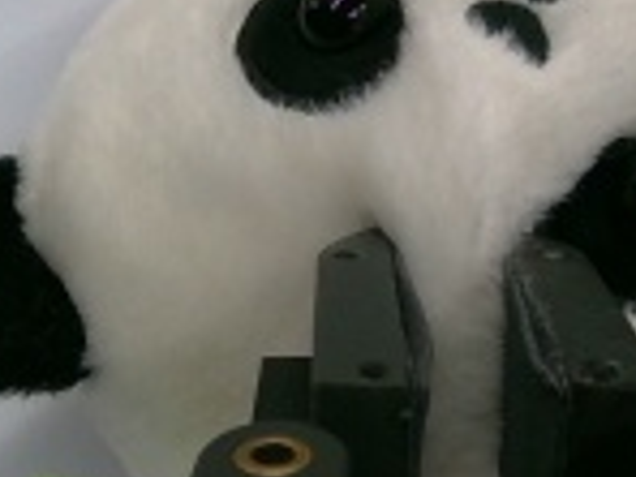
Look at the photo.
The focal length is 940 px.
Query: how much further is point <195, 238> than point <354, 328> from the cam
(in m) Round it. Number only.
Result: 0.02
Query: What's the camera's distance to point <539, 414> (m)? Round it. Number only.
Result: 0.08
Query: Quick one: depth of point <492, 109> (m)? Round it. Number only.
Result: 0.09
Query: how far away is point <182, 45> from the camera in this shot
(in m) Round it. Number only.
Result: 0.10
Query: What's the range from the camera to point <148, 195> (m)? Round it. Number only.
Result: 0.10
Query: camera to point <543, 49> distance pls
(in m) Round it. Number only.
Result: 0.09
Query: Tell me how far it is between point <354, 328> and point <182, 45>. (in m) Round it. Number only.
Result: 0.04
